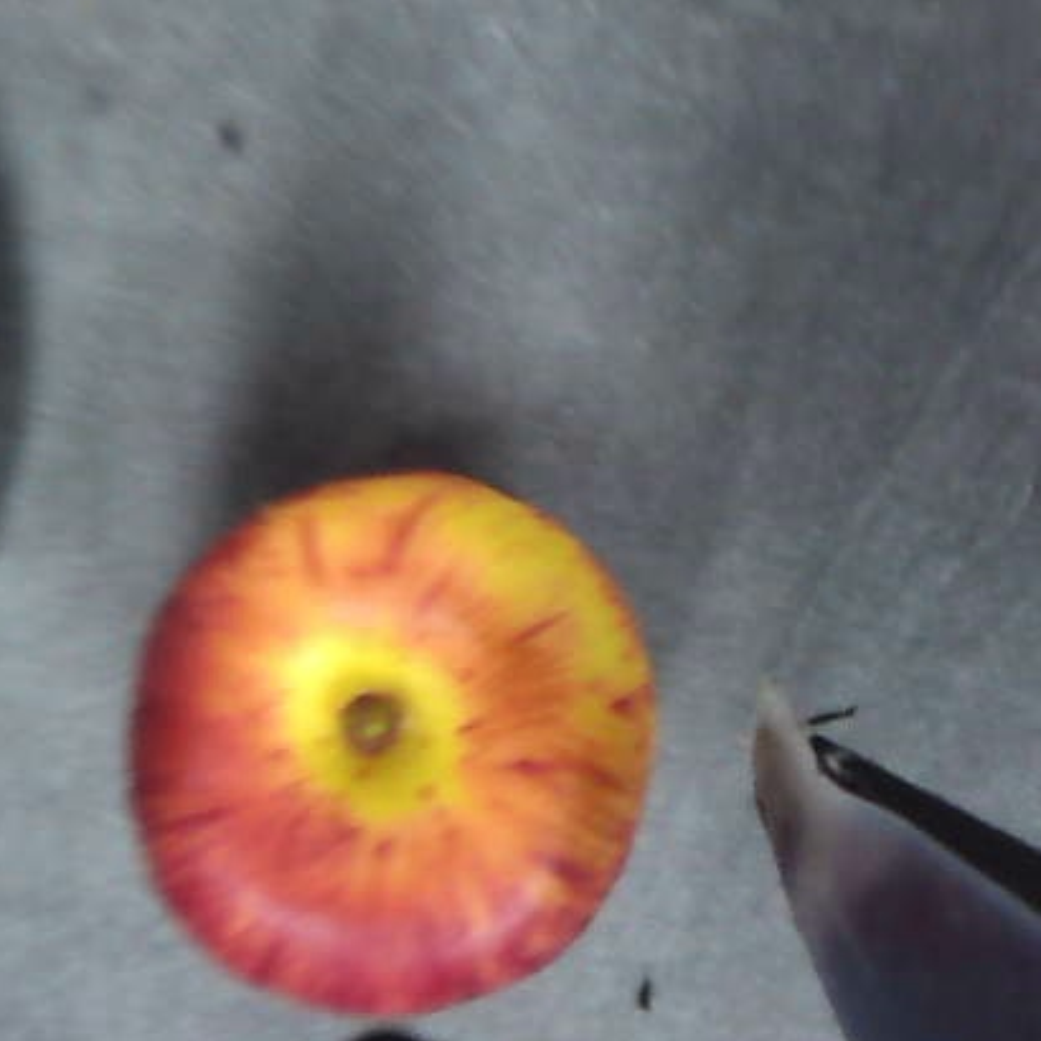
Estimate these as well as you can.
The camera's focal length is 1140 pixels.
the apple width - 2.6 inches
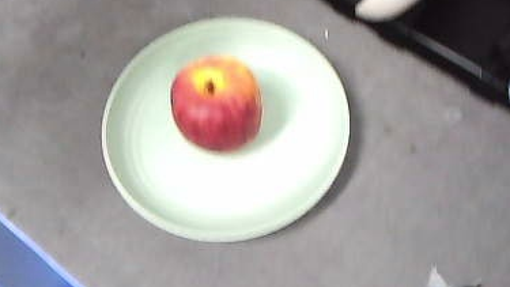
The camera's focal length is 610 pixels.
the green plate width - 7.8 inches
